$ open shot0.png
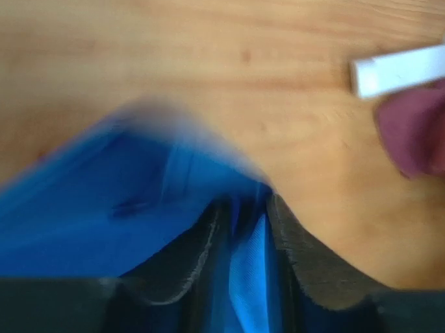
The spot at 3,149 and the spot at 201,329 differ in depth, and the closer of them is the spot at 201,329.
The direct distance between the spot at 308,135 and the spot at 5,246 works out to 21 cm.
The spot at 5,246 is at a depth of 21 cm.
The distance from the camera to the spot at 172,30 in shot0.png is 25 cm.
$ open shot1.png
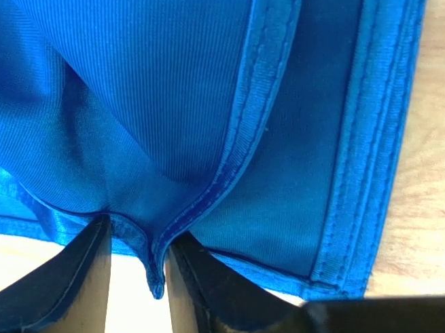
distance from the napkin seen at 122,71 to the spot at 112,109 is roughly 1 cm
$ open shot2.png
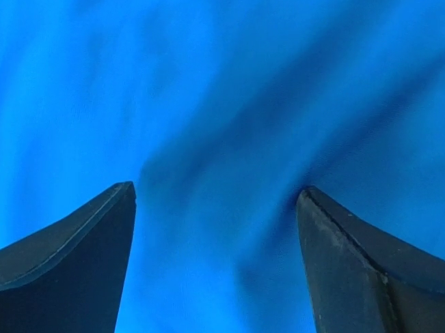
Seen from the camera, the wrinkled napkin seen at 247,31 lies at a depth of 13 cm.
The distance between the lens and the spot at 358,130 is 14 cm.
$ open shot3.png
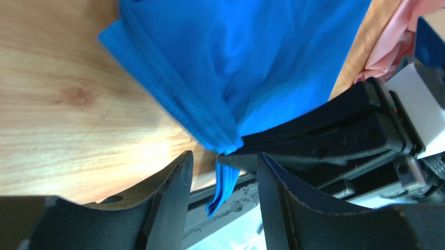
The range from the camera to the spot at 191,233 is 34 cm.
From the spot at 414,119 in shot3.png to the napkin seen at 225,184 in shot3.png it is 15 cm.
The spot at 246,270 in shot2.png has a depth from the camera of 17 cm.
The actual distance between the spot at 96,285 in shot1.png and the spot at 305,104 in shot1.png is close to 7 cm.
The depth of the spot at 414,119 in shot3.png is 14 cm.
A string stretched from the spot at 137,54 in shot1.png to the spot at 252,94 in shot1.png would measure 3 cm.
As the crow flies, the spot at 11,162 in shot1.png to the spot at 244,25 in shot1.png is 8 cm.
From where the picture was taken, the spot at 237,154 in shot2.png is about 15 cm away.
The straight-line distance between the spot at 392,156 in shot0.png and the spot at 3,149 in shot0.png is 30 cm.
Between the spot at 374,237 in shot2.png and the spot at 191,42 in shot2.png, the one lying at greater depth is the spot at 191,42 in shot2.png.
